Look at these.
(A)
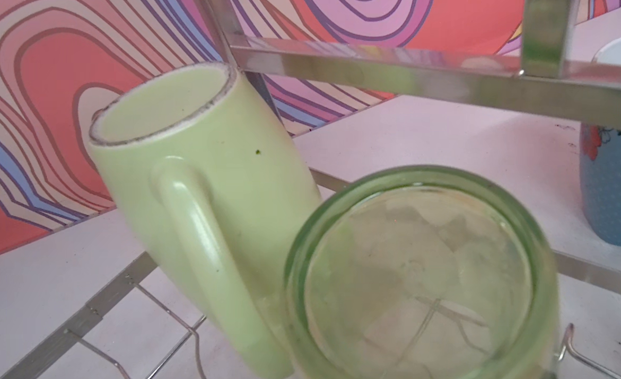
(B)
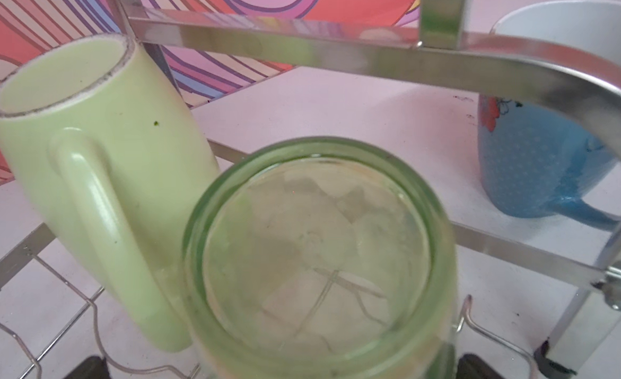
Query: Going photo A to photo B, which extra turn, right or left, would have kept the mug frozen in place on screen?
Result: left
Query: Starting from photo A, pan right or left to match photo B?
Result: right
